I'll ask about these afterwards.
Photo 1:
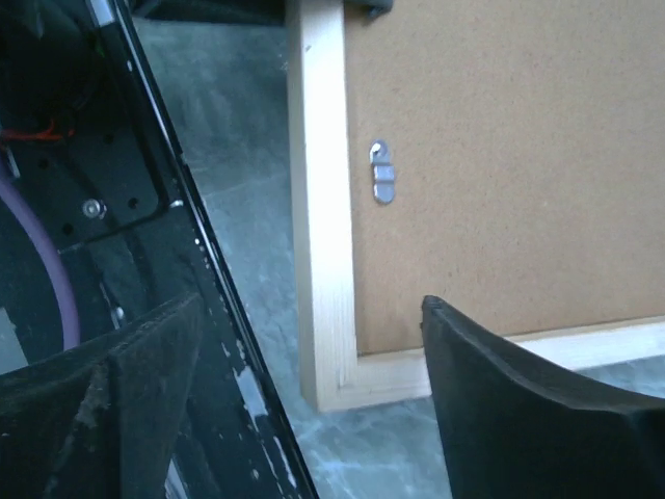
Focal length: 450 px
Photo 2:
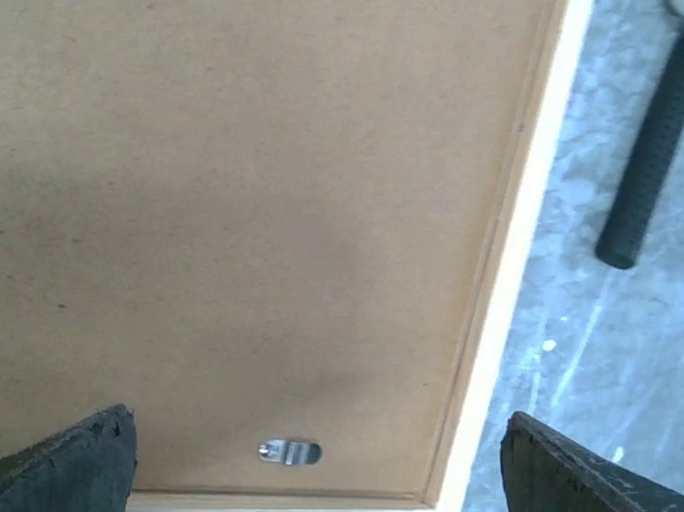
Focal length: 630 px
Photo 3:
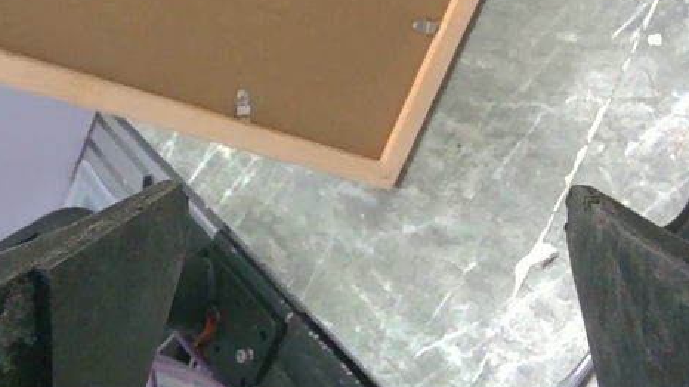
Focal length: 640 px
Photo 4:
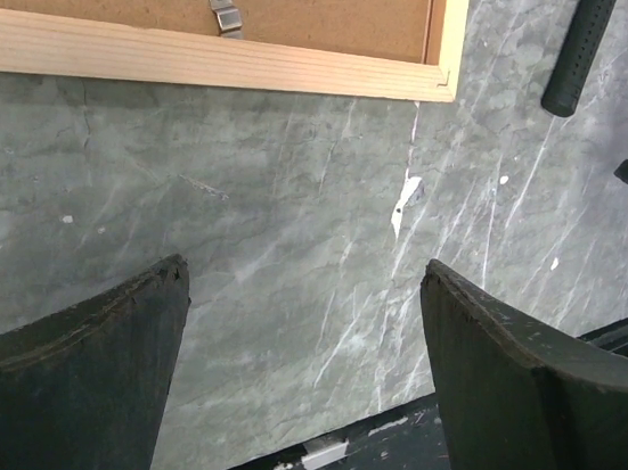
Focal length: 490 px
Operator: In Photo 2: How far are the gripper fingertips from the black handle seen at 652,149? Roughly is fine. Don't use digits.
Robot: ten inches
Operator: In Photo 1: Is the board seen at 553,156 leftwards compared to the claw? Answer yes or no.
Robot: no
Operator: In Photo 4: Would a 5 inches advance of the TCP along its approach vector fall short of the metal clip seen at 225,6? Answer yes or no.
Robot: no
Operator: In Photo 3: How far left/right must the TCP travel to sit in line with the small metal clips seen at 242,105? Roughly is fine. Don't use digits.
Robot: three inches to the left
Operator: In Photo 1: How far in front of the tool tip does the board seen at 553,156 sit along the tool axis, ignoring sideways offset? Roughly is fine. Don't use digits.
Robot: four inches
